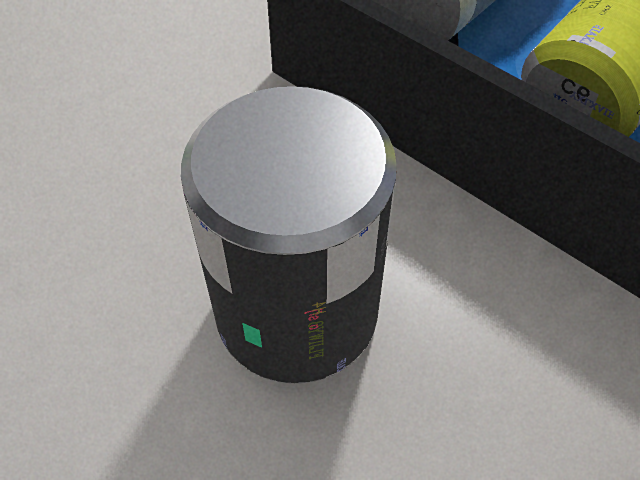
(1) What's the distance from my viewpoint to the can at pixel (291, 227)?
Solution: That's 23.4cm.
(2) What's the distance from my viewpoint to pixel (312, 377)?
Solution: That's 31.4cm.
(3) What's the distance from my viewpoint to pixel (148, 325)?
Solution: That's 33.8cm.
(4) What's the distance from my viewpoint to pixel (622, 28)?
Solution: That's 32.8cm.
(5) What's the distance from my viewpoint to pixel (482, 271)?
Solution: That's 35.4cm.
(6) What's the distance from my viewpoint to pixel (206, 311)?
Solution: That's 34.2cm.
